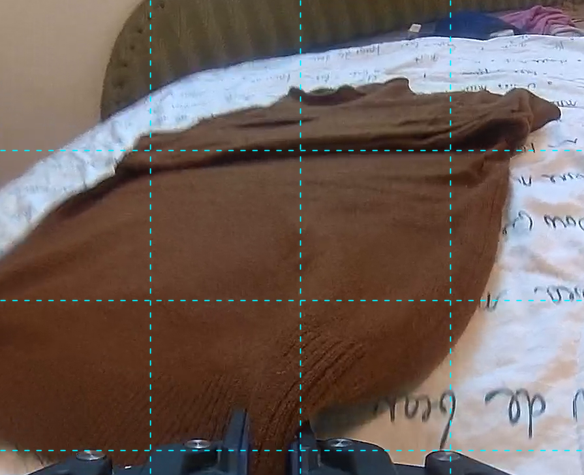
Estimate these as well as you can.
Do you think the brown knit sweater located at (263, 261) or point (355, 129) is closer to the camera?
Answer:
the brown knit sweater located at (263, 261)
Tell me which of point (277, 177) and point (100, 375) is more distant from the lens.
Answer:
point (277, 177)
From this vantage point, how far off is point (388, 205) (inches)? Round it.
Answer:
around 12in
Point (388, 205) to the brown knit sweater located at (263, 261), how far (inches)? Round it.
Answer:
around 4in
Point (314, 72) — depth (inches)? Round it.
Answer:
around 29in
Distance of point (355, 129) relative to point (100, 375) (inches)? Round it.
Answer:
around 13in
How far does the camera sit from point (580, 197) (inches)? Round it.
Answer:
around 11in
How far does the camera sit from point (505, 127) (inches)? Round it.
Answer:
around 14in
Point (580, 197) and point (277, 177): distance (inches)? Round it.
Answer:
around 9in
